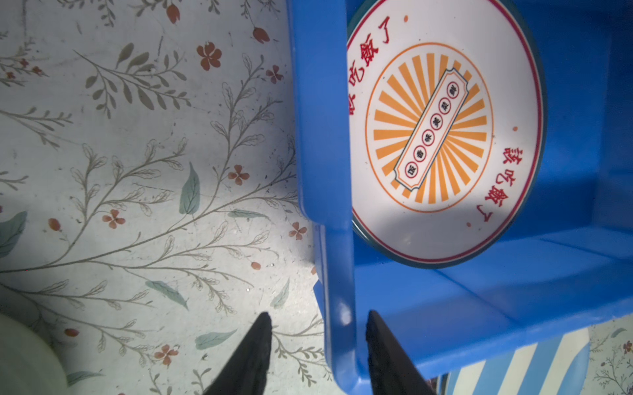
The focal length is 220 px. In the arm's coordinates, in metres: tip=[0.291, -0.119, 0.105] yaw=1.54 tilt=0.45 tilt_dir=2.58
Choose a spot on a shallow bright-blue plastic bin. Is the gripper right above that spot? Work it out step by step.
Shallow bright-blue plastic bin: pixel (550, 281)
Where the gripper would land: (287, 253)
Offset right in the picture ≈ 0.183 m
Offset up in the picture ≈ -0.013 m
Picture right, in the arm's axes = (cos(yaw), sin(yaw)) = (cos(1.54), sin(1.54)) = (0.031, 1.000)
Picture up, in the arm's axes = (-sin(yaw), cos(yaw)) = (-1.000, 0.031)
Move = offset right · picture right + offset up · picture up = 0.183 · (0.031, 1.000) + (-0.013) · (-1.000, 0.031) = (0.019, 0.183) m
Goal = tip + move = (0.291, -0.119) + (0.019, 0.183) = (0.310, 0.064) m
Distance to move = √(0.019² + 0.183²) = 0.184 m
Lined up (within 0.02 m)? 0.184 ≥ 0.02, so no
